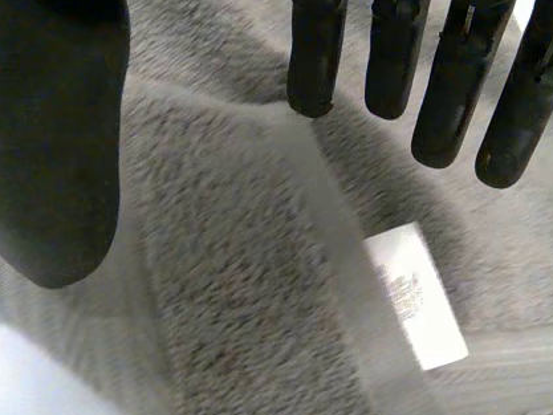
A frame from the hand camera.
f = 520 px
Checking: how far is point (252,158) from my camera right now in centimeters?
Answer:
17.2
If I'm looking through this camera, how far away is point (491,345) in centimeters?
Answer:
18.7
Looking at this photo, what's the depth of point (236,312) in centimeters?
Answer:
15.1
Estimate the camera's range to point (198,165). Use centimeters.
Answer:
16.6
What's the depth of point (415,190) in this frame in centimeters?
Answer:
19.5
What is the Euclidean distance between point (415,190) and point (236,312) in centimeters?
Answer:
8.6
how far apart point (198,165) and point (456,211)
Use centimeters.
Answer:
10.5
